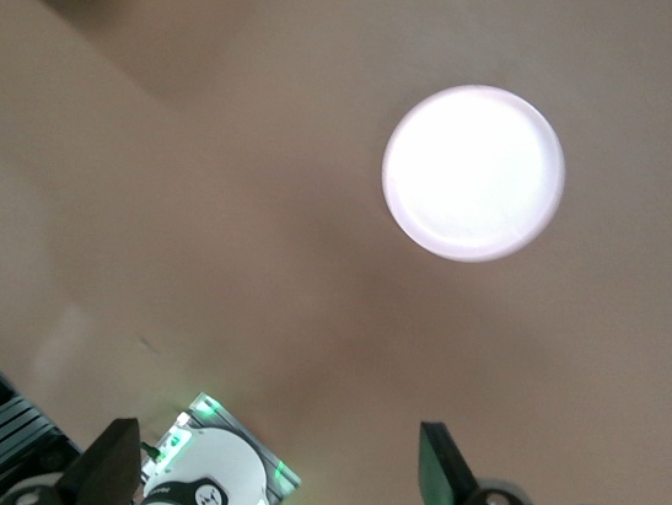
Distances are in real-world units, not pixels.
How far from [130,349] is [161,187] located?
0.257 m

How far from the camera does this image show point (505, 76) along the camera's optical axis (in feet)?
1.685

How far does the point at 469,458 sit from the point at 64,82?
0.742 metres

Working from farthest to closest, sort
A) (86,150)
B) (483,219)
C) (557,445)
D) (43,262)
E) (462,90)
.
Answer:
(43,262) > (86,150) > (557,445) > (483,219) > (462,90)

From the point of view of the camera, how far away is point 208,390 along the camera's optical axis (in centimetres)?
68.7

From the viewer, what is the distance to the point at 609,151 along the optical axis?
19.91 inches

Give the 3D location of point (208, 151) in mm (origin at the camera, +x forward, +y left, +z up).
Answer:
(611, 166, 130)

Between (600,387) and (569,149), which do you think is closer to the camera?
(569,149)

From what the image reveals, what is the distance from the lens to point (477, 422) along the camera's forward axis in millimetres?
600

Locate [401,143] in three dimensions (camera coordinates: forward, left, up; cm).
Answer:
(54.5, -7.3, 12.4)

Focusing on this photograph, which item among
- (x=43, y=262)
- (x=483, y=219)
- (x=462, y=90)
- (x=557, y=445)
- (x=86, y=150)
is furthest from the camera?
(x=43, y=262)

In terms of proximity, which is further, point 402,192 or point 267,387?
point 267,387

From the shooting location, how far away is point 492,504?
0.343ft

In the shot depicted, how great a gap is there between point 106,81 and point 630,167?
2.105 feet

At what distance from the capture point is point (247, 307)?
2.114 ft

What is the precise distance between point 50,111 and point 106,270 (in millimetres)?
238

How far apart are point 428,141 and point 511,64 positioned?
0.377ft

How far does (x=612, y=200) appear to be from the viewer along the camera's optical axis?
514 millimetres

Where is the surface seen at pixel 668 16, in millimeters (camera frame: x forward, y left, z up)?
(470, -319, 226)

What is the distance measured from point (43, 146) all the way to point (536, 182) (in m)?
0.661

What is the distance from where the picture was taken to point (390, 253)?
58.3 centimetres

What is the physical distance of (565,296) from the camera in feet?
1.789

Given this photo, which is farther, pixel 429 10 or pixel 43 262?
pixel 43 262
